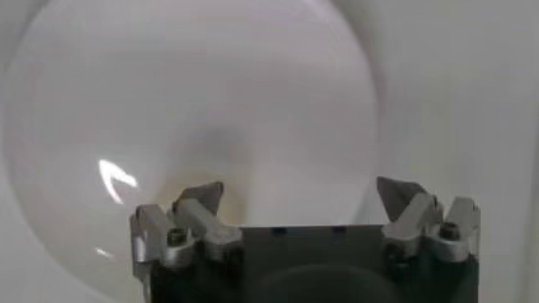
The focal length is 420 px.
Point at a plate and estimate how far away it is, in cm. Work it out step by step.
Location: (188, 75)
Edge pixels: (10, 179), (354, 39)
Span in pixels = √((354 - 10)² + (179 - 39)²) = 371 px
Real span ≈ 31.0 cm
Distance from the camera = focal length × real span / span in pixels = 420 × 31.0 / 371 = 35.1 cm
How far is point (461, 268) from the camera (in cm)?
14.0
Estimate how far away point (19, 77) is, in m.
0.333
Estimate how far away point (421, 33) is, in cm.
41.9
